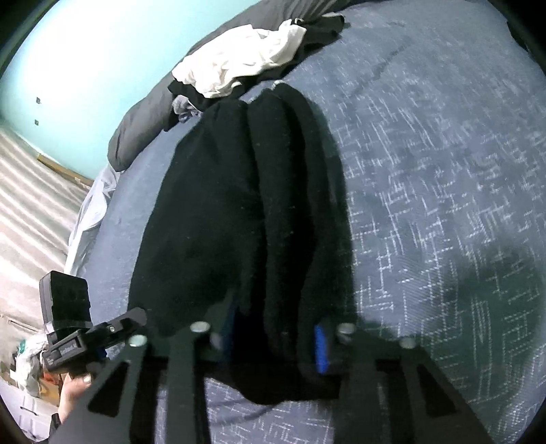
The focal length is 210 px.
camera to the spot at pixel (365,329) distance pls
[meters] 0.092m.
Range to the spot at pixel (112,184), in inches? 41.5in.
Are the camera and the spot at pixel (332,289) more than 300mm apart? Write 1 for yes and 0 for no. 0
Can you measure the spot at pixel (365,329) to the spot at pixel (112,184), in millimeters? 1511mm.
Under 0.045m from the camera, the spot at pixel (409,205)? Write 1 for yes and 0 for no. 0
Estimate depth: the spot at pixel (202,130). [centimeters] 21.0cm.
